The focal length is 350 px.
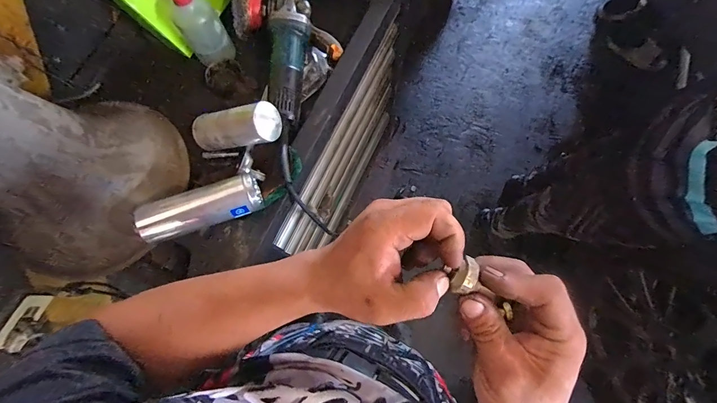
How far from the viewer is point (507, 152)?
1500mm

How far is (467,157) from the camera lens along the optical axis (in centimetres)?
148.7

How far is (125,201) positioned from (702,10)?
6.559 ft

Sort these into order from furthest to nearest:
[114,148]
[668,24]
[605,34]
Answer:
[605,34]
[668,24]
[114,148]

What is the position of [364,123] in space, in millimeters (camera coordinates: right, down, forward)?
(16, -206, 917)

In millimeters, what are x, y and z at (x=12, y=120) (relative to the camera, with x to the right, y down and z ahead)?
(-368, -87, 369)

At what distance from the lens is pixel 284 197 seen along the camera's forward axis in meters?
0.554

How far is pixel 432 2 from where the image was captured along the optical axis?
1624mm

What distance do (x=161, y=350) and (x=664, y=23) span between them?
2.030 meters

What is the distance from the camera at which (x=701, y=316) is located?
0.854 m

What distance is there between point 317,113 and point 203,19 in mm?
227

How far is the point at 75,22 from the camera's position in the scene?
0.601 metres

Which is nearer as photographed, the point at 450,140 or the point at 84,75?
the point at 84,75

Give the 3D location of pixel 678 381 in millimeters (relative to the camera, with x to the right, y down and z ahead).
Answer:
(825, 465, 895)

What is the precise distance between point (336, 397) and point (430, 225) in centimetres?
17.0

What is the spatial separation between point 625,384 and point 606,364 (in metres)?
0.082

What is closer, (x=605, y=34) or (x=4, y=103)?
(x=4, y=103)

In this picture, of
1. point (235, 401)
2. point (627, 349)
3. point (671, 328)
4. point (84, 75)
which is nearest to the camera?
point (235, 401)

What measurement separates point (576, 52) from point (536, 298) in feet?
6.030

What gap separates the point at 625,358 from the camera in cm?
107.0

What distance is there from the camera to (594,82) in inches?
60.92

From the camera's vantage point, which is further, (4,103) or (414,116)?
(414,116)

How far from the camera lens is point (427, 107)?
5.089 feet
